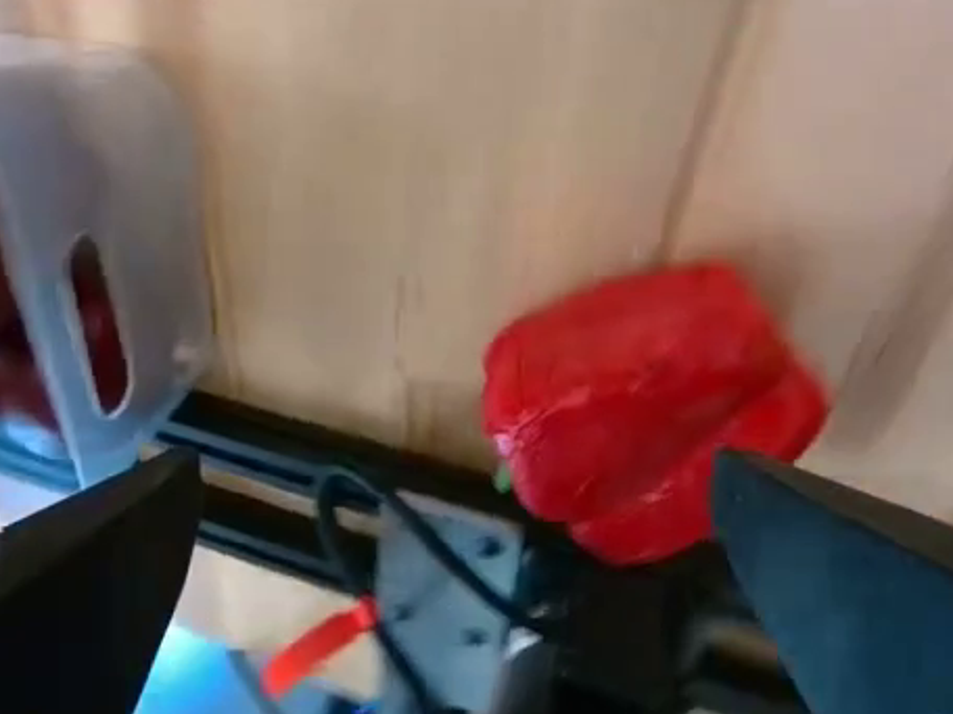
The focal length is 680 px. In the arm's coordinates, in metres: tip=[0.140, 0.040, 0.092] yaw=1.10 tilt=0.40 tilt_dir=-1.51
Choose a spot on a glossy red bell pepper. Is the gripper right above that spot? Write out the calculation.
Glossy red bell pepper: pixel (644, 403)
Where the gripper would land: (563, 241)
Error right in the image ~ 0.028 m
Error up in the image ~ -0.018 m
Image right, in the arm's axes = (cos(yaw), sin(yaw)) = (cos(1.10), sin(1.10)) = (0.454, 0.891)
Image up, in the arm's axes = (-sin(yaw), cos(yaw)) = (-0.891, 0.454)
Move = error right * image right + error up * image up = 0.028 * (0.454, 0.891) + (-0.018) * (-0.891, 0.454) = (0.029, 0.017) m
Goal = tip + move = (0.140, 0.040) + (0.029, 0.017) = (0.169, 0.057) m
Distance to move = sqrt(0.029**2 + 0.017**2) = 0.034 m
Lined up (within 0.02 m)? 0.034 >= 0.02, so no
